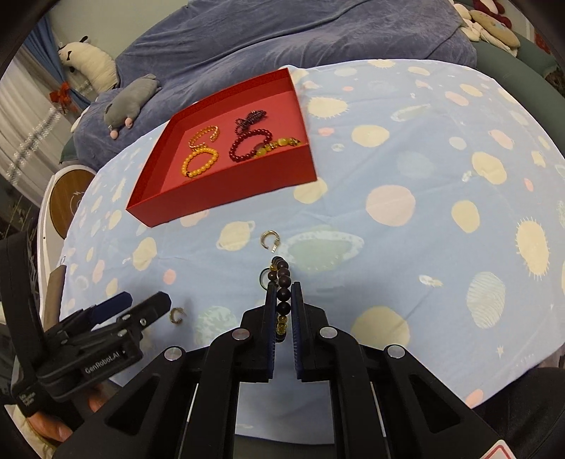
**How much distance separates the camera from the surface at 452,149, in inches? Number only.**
7.3

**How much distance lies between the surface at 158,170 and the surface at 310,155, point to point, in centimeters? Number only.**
25.9

